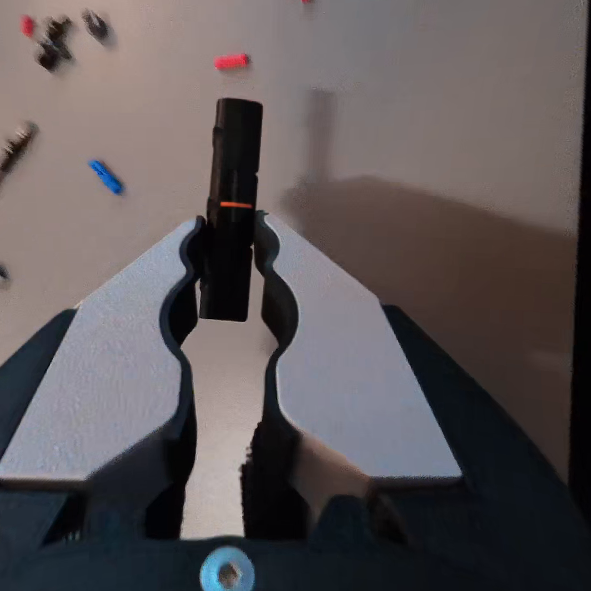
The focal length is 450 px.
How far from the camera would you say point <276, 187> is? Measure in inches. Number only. 7.3
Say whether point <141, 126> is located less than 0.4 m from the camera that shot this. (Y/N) Y
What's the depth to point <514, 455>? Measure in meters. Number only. 0.073
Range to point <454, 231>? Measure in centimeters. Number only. 16.7
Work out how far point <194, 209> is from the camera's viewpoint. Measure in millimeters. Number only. 197
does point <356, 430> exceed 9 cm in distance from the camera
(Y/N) N
